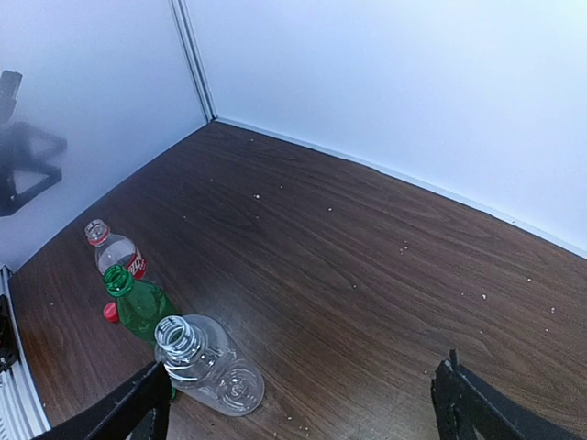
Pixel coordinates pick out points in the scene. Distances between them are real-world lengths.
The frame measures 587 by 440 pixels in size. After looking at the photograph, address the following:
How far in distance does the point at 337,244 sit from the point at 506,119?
32.2cm

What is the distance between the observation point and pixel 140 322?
28.8 cm

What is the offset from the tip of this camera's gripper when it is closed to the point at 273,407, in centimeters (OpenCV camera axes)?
(-2.9, 15.7, 21.3)

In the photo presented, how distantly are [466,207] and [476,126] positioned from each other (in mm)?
139

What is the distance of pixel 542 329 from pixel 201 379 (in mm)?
408

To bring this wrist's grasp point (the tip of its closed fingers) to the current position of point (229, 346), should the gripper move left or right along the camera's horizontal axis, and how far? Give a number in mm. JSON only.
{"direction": "left", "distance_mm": 58}

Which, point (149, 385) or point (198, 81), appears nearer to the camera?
point (149, 385)

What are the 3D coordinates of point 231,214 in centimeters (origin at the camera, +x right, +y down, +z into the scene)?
(-11.7, -0.8, 54.3)

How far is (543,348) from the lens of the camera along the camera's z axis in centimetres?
28.6

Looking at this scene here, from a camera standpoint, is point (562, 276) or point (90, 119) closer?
point (562, 276)

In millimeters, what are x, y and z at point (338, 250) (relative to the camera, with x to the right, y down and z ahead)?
(60, 47, 453)

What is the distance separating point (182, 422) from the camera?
29.7cm

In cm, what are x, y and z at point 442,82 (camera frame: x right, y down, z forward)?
(22.0, -20.6, 40.9)

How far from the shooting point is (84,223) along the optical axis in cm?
59.4

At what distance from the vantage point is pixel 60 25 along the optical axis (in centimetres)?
44.8

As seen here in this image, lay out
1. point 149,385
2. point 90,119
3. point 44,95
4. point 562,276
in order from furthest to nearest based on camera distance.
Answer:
point 90,119, point 44,95, point 562,276, point 149,385

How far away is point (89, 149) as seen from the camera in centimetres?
62.9

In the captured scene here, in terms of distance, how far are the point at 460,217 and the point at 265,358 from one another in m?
0.368

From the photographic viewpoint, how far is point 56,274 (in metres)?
0.491

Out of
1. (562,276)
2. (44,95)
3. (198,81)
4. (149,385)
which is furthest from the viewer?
(198,81)

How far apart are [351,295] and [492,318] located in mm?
193

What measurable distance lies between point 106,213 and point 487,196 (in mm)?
766

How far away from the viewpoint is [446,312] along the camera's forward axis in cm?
35.5

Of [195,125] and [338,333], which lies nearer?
[338,333]

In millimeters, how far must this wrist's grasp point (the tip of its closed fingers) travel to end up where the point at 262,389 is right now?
256

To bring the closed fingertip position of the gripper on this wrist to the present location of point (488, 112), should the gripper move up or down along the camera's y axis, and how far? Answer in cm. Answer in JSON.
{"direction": "up", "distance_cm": 21.3}

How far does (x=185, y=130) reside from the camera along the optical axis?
33.09 inches
